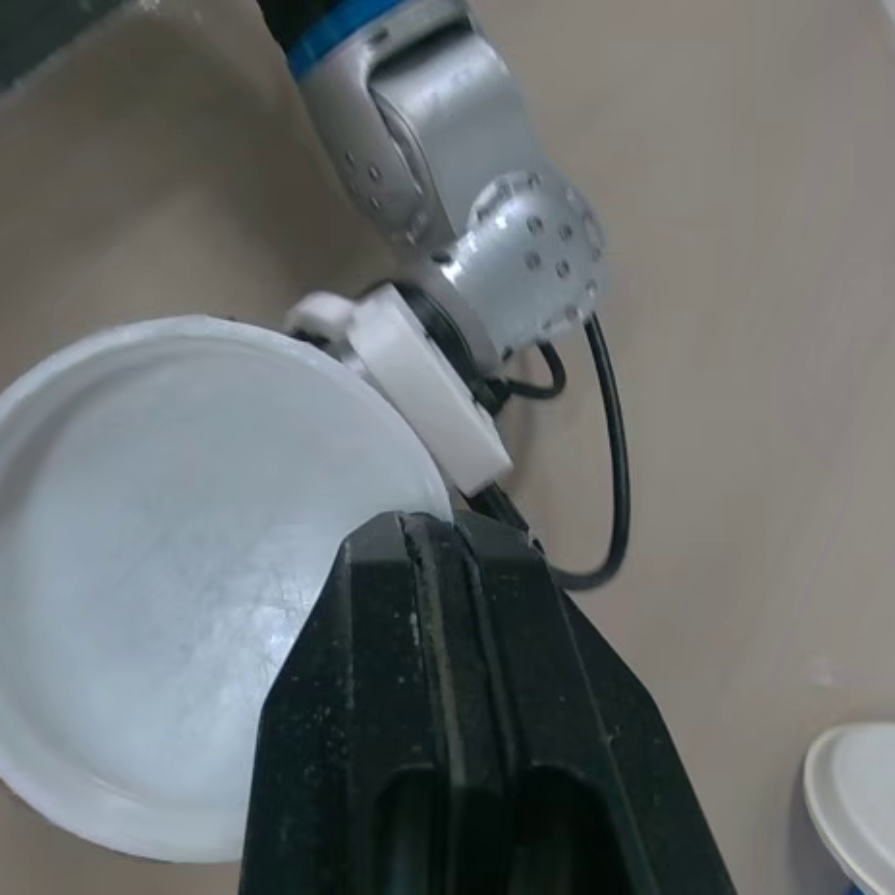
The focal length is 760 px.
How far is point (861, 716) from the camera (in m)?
0.417
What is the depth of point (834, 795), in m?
0.365
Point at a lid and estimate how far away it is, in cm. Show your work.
Pixel: (143, 515)
Edges: (14, 790), (293, 341)
Size in the image = √((293 - 14)² + (790 - 341)²) = 529 px
Actual size ≈ 6.6 cm
Depth = focal length × actual size / size in the image = 760 × 6.6 / 529 = 9.5 cm
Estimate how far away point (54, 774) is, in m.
0.095
